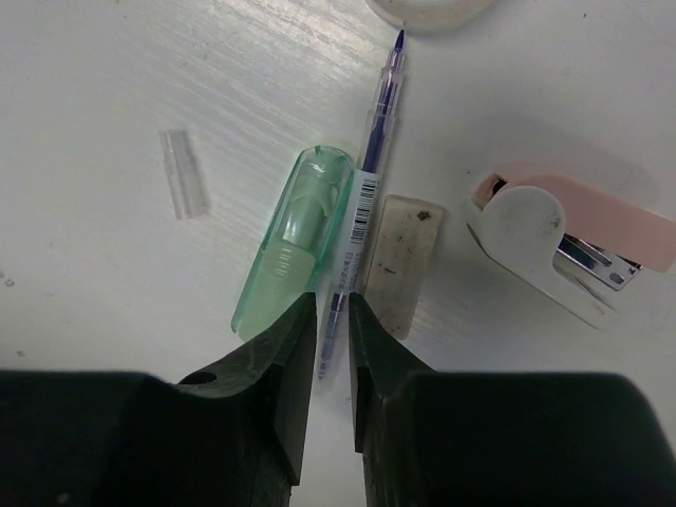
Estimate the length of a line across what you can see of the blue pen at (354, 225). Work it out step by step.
Physical span ~ 14.0 cm
Opposite edges: (318, 378), (402, 31)
Span in the image = sqrt((402 - 318)**2 + (378 - 31)**2) = 357 px
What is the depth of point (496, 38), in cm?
13.1
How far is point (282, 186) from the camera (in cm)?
15.5
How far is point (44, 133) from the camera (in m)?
0.158
